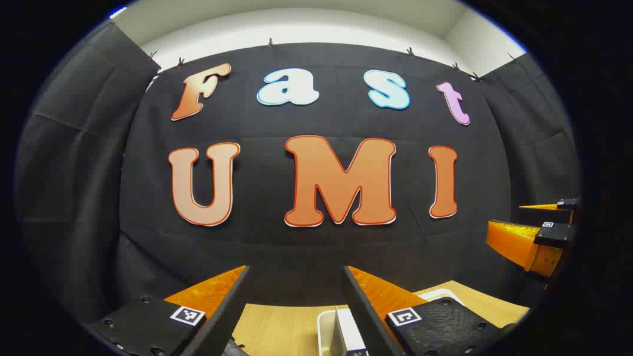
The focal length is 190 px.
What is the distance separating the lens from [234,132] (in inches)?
23.64

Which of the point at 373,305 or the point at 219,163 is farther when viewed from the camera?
the point at 219,163

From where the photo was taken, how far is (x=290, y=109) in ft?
2.050

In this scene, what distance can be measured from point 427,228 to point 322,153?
47.6 cm

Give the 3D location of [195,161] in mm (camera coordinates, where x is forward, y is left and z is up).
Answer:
(595, 444, 74)

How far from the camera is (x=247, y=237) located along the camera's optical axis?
569 millimetres

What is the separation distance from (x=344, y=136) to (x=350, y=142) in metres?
0.029

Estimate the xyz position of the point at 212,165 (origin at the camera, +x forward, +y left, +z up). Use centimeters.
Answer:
(58.9, 35.8, 5.4)

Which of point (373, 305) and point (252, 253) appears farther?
point (252, 253)

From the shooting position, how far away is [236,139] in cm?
59.8

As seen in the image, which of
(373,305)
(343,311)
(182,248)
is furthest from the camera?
(182,248)

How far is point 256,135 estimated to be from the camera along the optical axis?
1.980 ft

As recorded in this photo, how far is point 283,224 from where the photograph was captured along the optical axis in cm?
58.0

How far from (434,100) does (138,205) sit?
1.394 m

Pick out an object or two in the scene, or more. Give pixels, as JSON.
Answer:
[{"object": "white bookshelf rack", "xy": [323, 334]}, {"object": "wooden table", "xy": [285, 333]}]

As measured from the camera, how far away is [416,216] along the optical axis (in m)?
0.576

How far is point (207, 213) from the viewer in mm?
570

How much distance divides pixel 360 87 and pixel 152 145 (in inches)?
36.49
